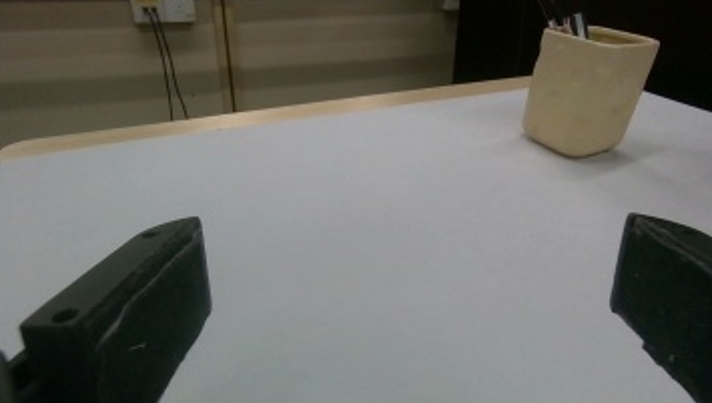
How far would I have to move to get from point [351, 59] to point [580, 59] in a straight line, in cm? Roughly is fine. 138 cm
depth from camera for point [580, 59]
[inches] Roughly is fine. 15 in
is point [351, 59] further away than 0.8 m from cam yes
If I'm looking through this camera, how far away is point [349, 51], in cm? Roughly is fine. 165 cm
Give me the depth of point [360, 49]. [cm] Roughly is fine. 166 cm
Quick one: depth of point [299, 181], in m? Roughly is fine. 0.36 m
